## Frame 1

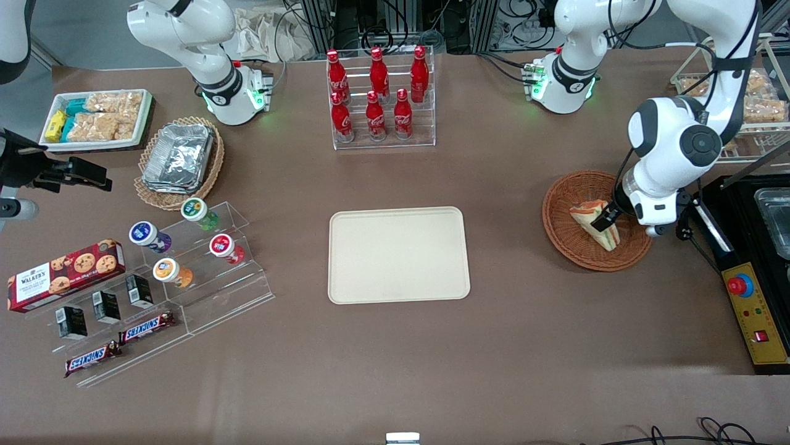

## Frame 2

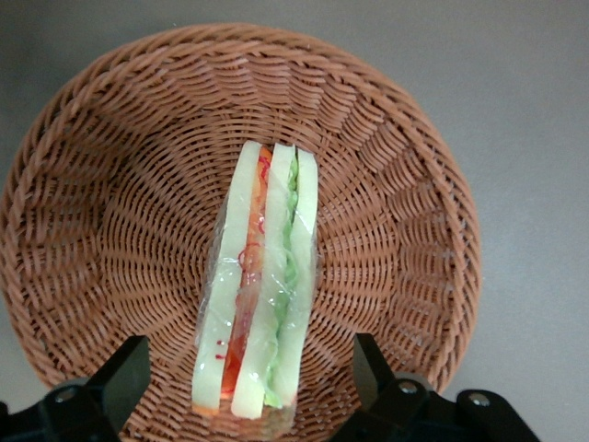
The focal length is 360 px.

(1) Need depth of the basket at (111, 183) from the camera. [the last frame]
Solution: 24.7cm
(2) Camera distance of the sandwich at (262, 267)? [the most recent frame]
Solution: 17.8cm
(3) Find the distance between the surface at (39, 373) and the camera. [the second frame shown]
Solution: 23.3cm
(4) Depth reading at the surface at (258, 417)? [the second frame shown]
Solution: 14.7cm
